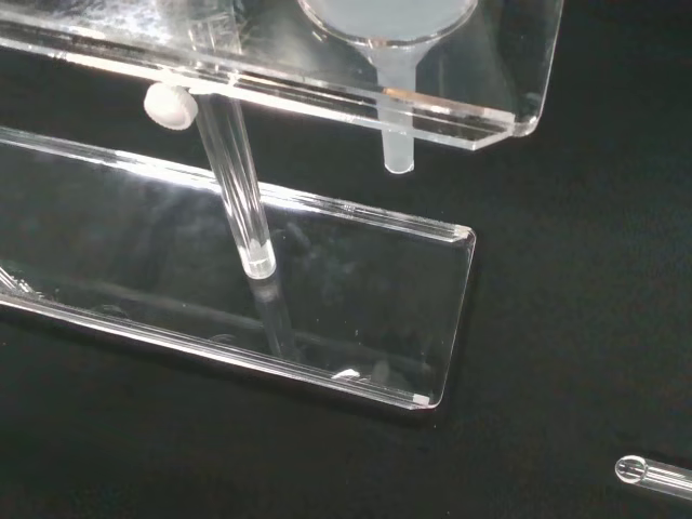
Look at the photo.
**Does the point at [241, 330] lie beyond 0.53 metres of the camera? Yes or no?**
No.

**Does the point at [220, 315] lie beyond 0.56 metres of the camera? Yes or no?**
No.

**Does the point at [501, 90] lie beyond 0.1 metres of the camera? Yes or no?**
Yes.

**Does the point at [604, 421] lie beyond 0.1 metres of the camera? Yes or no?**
Yes.

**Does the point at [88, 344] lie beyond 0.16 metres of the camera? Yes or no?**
Yes.

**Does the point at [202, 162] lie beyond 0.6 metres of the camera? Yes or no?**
No.

